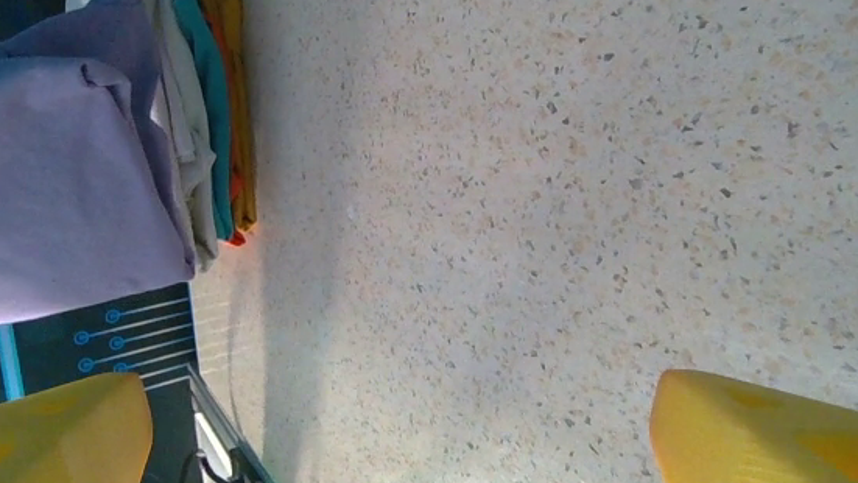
Distance from the fingertips to the lavender cloth seen at (33, 209): 0.334 meters.
